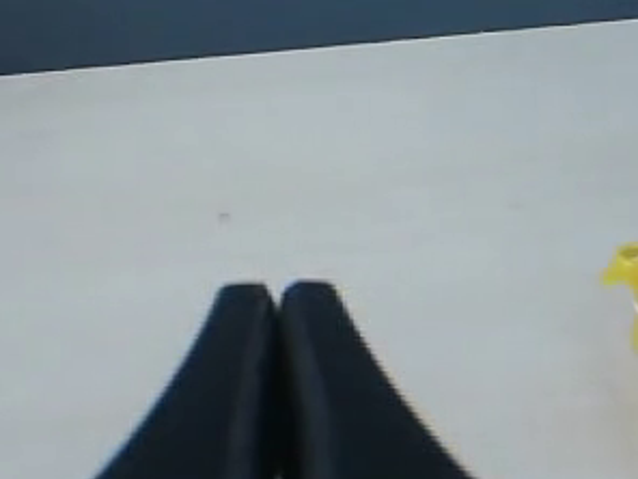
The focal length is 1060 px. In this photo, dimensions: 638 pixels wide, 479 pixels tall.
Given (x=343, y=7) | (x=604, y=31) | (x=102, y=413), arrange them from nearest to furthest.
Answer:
(x=102, y=413) < (x=604, y=31) < (x=343, y=7)

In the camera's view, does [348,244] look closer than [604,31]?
Yes

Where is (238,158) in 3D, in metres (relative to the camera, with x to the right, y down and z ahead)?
(-0.044, -0.043, 0.573)

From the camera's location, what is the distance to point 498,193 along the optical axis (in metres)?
0.530

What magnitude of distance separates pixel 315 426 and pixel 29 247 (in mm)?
447

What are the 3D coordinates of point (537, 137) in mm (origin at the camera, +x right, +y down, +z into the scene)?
(117, -55, 574)

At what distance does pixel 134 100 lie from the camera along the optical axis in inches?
25.28

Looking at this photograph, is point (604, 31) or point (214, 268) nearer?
point (214, 268)

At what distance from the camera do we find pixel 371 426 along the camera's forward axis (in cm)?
8.9

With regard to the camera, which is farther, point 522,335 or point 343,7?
point 343,7

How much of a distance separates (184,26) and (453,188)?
44.9cm

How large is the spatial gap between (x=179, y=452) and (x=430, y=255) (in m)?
0.409

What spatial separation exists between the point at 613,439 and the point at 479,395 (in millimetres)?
49

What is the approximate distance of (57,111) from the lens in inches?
25.00

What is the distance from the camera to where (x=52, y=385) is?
16.97 inches

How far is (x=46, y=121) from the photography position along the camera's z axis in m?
0.625

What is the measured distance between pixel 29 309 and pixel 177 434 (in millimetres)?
404

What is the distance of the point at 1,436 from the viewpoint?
0.409 meters

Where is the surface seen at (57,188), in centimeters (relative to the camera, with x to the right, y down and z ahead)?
(-13.9, -2.6, 55.9)

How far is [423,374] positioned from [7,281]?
197 mm

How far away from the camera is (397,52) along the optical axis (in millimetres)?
675

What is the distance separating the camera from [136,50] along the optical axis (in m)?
0.921

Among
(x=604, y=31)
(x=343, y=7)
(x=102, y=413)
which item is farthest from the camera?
(x=343, y=7)
